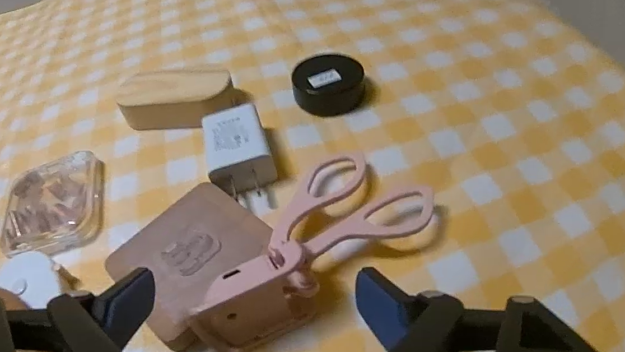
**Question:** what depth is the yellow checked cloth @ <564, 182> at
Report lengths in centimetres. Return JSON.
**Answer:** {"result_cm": 18.8}

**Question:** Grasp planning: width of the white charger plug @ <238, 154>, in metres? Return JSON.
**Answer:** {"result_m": 0.035}

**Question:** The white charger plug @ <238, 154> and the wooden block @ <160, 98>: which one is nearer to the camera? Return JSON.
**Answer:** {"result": "white charger plug"}

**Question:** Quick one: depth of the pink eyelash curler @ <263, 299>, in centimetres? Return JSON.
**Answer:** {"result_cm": 16.1}

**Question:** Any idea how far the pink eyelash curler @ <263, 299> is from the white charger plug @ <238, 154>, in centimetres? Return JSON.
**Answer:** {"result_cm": 8.9}

